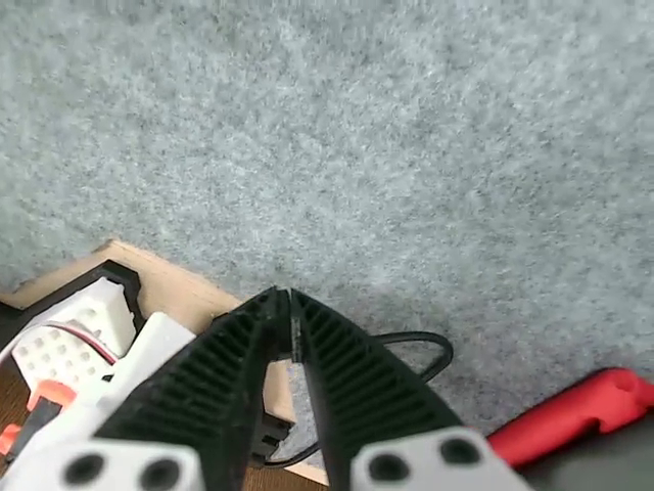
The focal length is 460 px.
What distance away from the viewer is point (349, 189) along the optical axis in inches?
6.63

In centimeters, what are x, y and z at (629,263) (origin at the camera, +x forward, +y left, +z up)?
(17.2, -11.4, -0.9)

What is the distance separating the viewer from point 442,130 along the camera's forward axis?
0.154 m

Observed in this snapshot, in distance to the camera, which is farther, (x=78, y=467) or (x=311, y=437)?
(x=311, y=437)

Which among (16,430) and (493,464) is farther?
(16,430)

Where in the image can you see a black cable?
(448, 351)

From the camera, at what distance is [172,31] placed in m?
0.146

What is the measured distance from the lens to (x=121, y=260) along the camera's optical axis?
199 mm

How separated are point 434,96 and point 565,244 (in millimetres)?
74

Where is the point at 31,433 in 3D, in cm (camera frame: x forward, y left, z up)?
(20.3, 12.7, -8.5)

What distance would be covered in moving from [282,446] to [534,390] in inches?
5.04

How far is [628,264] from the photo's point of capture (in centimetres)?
17.2

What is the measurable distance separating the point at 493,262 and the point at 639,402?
0.280ft

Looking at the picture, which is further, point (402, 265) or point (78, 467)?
point (402, 265)

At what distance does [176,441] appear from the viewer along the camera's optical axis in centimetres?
8.1

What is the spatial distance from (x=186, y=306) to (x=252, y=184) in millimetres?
71

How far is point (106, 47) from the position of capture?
0.151 metres

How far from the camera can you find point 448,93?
148 mm
